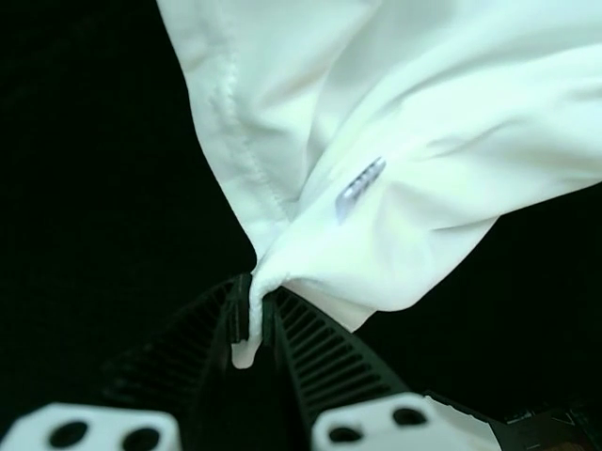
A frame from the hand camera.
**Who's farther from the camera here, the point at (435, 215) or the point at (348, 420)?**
the point at (435, 215)

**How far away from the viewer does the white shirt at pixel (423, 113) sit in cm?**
13.9cm

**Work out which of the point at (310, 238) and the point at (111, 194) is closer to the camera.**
the point at (310, 238)

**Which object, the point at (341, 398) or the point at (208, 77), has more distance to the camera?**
the point at (208, 77)

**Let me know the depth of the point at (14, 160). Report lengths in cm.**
15.4cm

